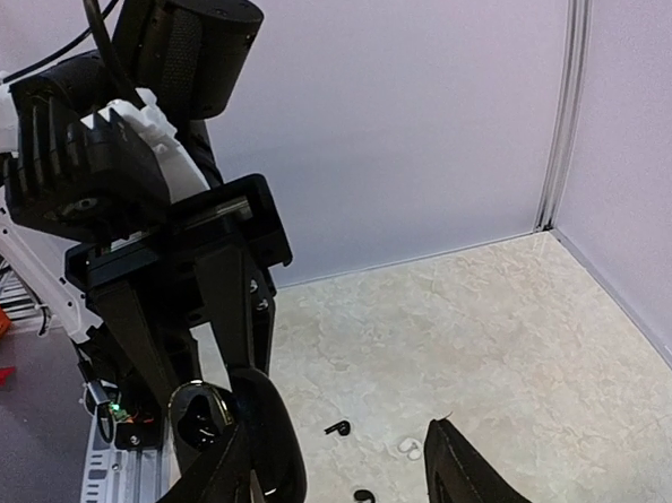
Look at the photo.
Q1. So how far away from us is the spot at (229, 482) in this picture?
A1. 75 millimeters

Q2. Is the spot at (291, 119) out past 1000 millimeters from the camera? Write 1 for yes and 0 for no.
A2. 0

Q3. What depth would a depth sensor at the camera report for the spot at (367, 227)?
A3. 665 millimeters

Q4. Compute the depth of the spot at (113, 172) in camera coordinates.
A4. 80 millimeters

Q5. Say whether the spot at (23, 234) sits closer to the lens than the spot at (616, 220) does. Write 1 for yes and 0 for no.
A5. 1

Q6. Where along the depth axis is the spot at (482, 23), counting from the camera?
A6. 484 millimeters

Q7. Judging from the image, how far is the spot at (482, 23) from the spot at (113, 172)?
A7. 587 millimeters

